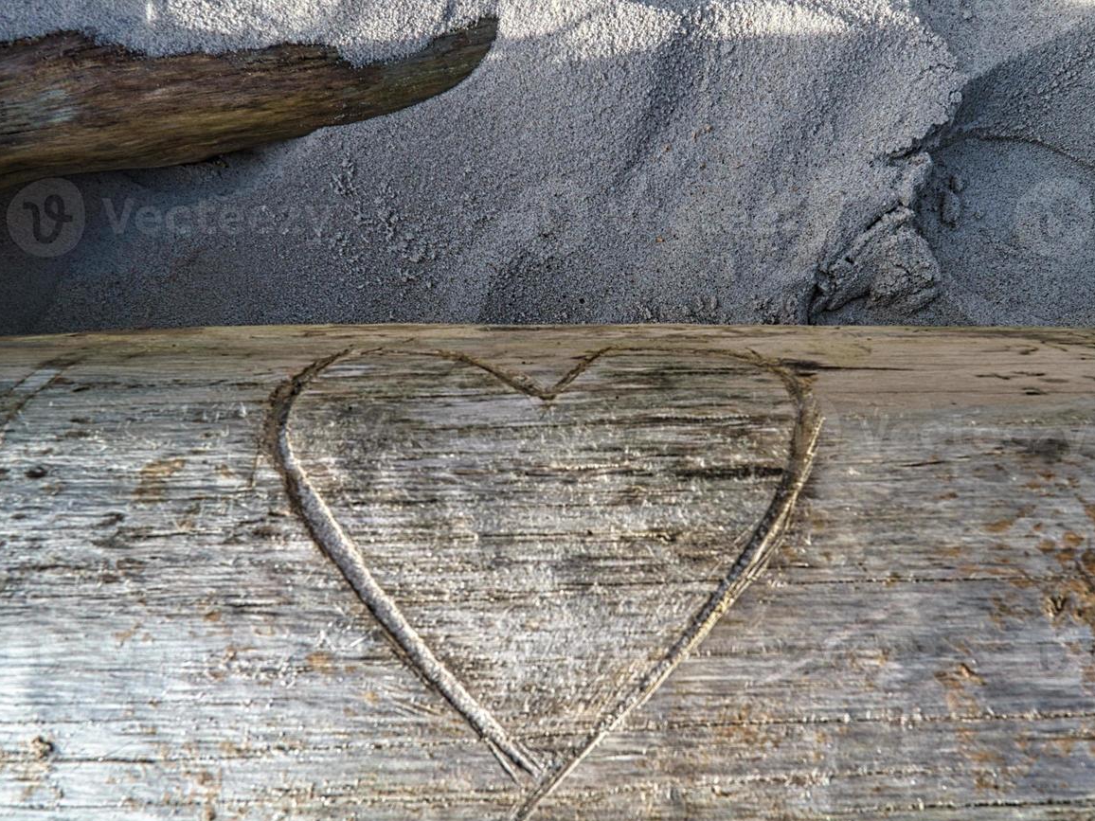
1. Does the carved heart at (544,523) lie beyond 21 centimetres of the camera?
yes
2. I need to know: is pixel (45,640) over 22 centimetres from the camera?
yes
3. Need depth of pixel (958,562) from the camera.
48.8 centimetres
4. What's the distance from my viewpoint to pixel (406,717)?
46.4 centimetres
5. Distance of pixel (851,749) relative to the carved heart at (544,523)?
14.5 centimetres
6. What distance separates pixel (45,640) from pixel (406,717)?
13.9 centimetres
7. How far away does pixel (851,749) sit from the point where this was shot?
45.9 centimetres
